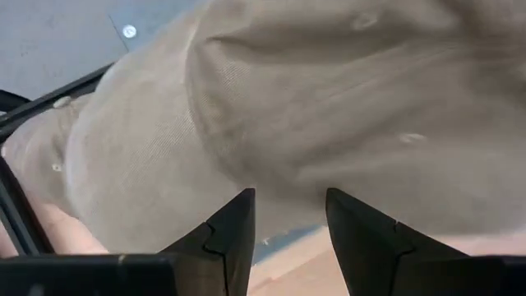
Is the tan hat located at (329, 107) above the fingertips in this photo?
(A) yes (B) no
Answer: (A)
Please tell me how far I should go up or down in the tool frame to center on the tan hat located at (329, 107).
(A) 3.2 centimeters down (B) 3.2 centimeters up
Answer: (B)
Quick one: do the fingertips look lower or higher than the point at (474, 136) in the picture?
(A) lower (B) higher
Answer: (A)
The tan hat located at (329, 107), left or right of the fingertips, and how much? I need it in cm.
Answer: 1.9 centimeters to the right
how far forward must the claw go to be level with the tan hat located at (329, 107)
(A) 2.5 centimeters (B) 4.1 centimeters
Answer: (A)
